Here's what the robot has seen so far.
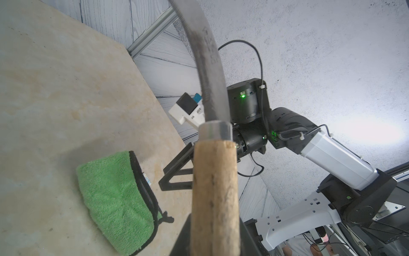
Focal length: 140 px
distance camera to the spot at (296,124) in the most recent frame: 9.7 inches
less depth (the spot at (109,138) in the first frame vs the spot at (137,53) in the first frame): The spot at (109,138) in the first frame
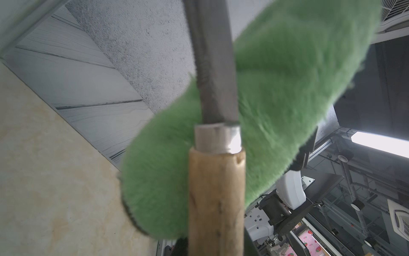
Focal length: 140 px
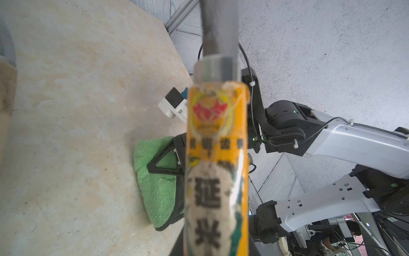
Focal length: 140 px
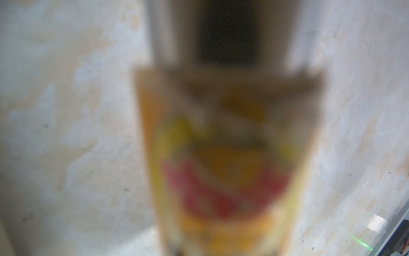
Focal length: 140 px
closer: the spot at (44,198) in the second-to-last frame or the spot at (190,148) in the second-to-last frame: The spot at (190,148) in the second-to-last frame
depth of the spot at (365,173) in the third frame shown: 12.0 inches
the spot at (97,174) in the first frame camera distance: 8.3 inches
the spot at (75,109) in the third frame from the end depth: 19.2 inches
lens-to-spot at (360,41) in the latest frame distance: 5.2 inches
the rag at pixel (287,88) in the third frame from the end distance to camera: 2.2 inches
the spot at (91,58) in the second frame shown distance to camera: 18.3 inches
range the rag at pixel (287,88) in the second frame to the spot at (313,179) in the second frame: 31.6 inches
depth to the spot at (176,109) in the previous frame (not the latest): 9.5 inches
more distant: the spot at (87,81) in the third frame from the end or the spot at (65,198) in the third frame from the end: The spot at (87,81) in the third frame from the end
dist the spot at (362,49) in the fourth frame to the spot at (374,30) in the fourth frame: 0.9 inches
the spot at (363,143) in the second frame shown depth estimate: 23.3 inches
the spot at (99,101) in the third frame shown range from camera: 10.0 inches
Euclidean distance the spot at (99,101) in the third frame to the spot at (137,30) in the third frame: 11.9 inches
